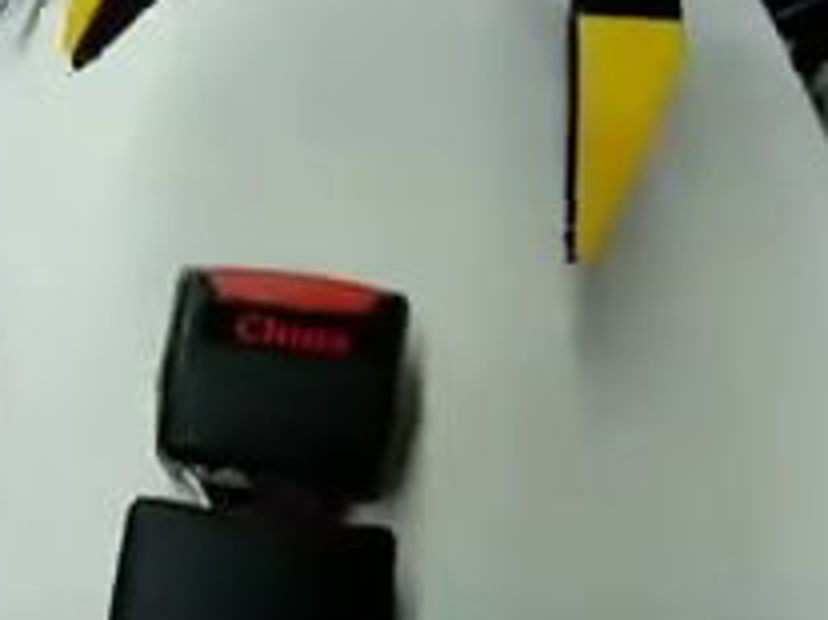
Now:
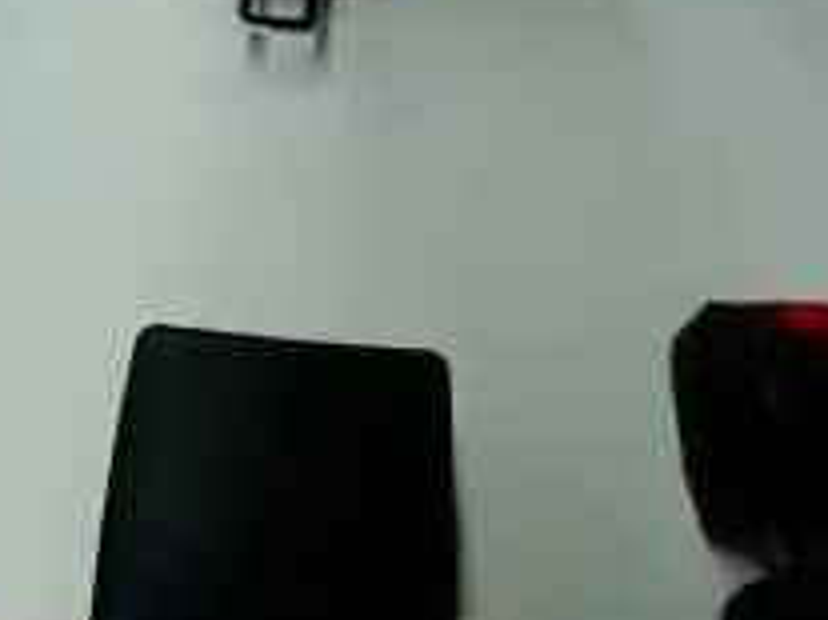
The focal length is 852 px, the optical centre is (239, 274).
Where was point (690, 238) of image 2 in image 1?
[289, 183]
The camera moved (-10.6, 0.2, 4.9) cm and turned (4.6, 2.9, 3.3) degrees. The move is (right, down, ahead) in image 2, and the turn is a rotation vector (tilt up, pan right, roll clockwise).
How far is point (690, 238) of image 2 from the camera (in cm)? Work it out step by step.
Match in image 1: (289, 183)
Lens distortion: too large to triangulate
Depth by eye ≈ 18.3 cm
